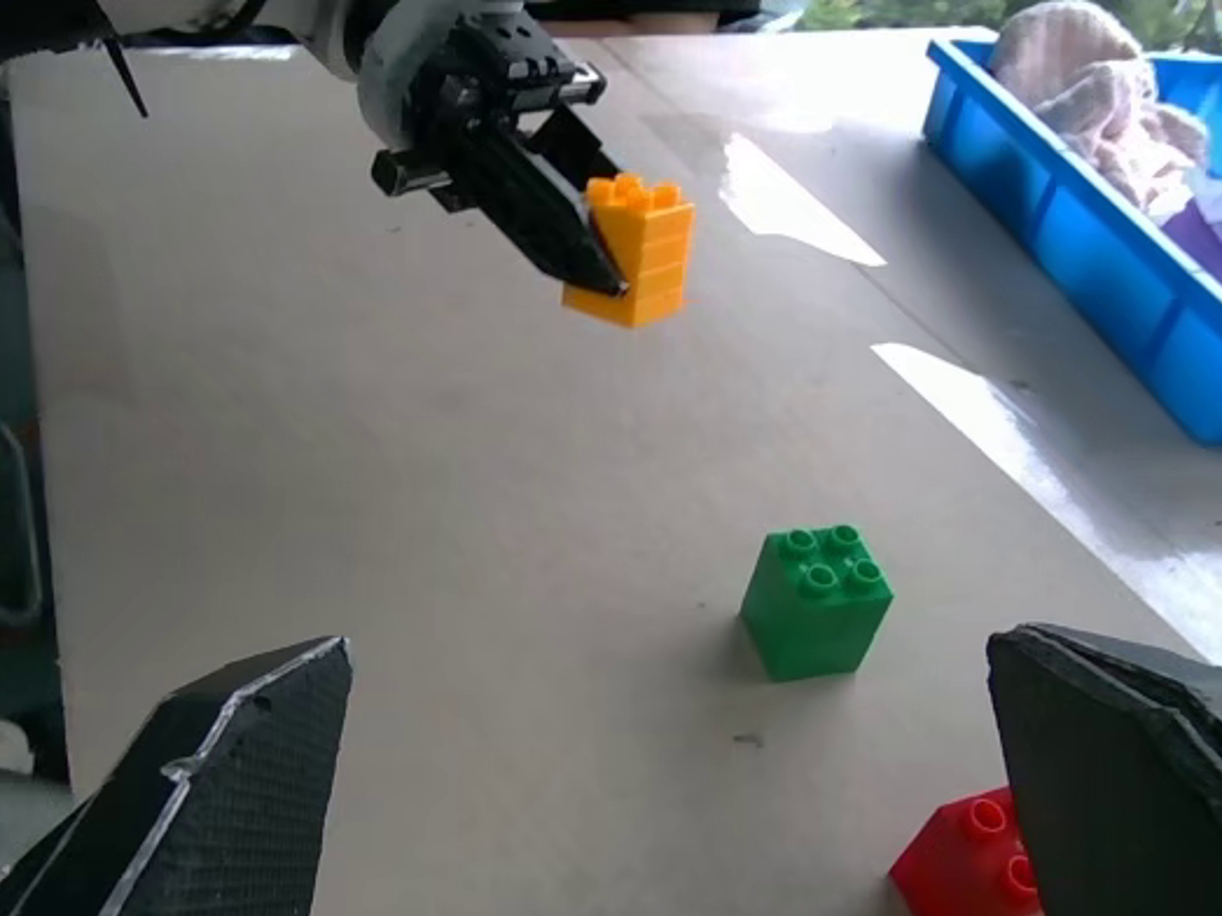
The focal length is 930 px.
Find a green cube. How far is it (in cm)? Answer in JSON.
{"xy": [816, 604], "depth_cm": 26.9}
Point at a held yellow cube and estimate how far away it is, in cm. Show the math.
Position in the image: (636, 248)
Opposite edges: (618, 323), (645, 183)
Span in the image = √((645 − 618)² + (323 − 183)²) = 143 px
Real span ≈ 4.4 cm
Distance from the camera = focal length × real span ÷ span in the image = 930 × 4.4 ÷ 143 = 28.6 cm
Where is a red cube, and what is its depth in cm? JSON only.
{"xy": [982, 884], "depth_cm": 21.7}
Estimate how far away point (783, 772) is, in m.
0.267
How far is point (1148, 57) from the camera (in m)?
0.576
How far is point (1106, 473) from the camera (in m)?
0.383
